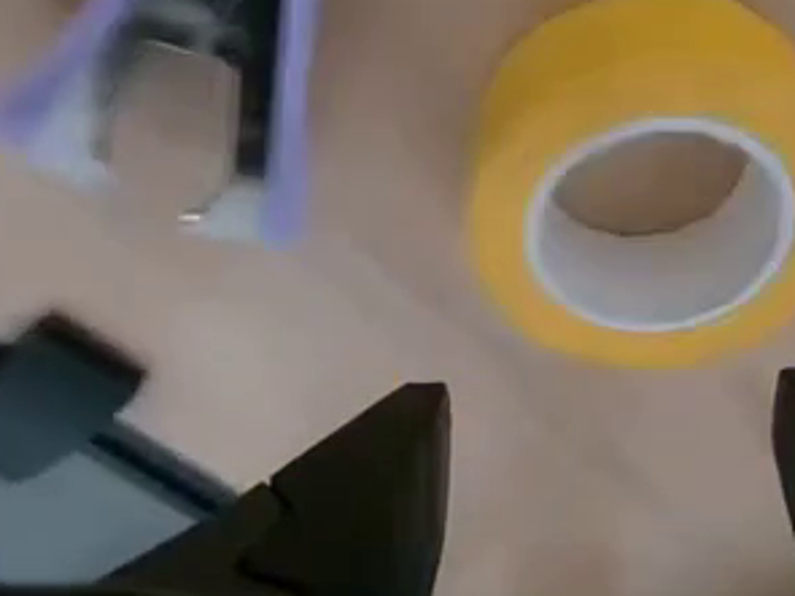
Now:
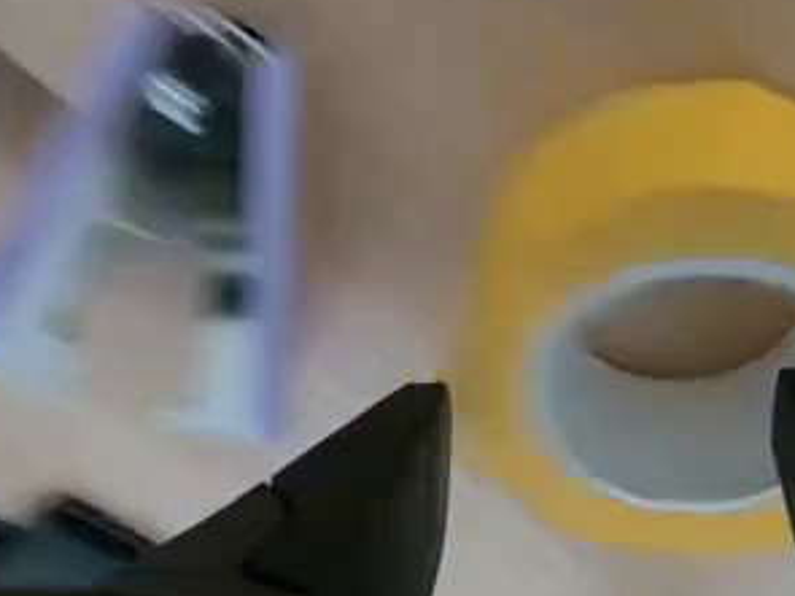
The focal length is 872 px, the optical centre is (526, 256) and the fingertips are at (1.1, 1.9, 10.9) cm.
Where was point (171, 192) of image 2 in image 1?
[210, 21]
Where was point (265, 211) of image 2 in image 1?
[293, 44]
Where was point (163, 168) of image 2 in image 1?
[204, 1]
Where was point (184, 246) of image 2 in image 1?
[220, 67]
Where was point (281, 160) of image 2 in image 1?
[308, 0]
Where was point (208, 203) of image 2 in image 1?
[245, 32]
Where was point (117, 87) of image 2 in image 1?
out of view
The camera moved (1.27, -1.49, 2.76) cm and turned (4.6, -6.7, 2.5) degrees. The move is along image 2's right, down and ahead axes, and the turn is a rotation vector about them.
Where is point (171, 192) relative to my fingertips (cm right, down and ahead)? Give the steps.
In image 1: (210, 21)
Lens distortion: small
Without the rotation = (210, 21) rotated by (-4.6, 6.7, -2.5) degrees = (318, 112)
Disparity in x = 318 - 171 = 147 px
Pixels from centre = 318 - 526 = -208 px
Depth = (focal length * move right - pixels from centre * move ahead) / disparity = (872 * 1.27 - (-208) * 2.76) / 147 = (1107.44 - (-574.08)) / 147 = 1681.52 / 147 = 11.4 cm
Right of the camera = (x - centre x) * depth / focal length = (171 - 526) * 11.4 / 872 = -4.6 cm
Down from the camera = (y - centre y) * depth / focal length = (192 - 256) * 11.4 / 872 = -0.8 cm
Offset = (right, down, depth) - fingertips = (-4.6, -0.8, 11.4) - (1.1, 1.9, 10.9) = (-5.7, -2.7, 0.5) cm
Would the fingertips close on that exact spot? no
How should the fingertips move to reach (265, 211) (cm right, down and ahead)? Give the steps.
In image 1: (293, 44)
Lens distortion: small
Without the rotation = (293, 44) rotated by (-4.6, 6.7, -2.5) degrees = (395, 129)
Disparity in x = 395 - 265 = 130 px
Pixels from centre = 395 - 526 = -131 px
Depth = (focal length * move right - pixels from centre * move ahead) / disparity = (872 * 1.27 - (-131) * 2.76) / 130 = (1107.44 - (-361.56)) / 130 = 1469 / 130 = 11.3 cm
Right of the camera = (x - centre x) * depth / focal length = (265 - 526) * 11.3 / 872 = -3.4 cm
Down from the camera = (y - centre y) * depth / focal length = (211 - 256) * 11.3 / 872 = -0.6 cm
Offset = (right, down, depth) - fingertips = (-3.4, -0.6, 11.3) - (1.1, 1.9, 10.9) = (-4.5, -2.5, 0.4) cm
Would the fingertips close on that exact spot? no
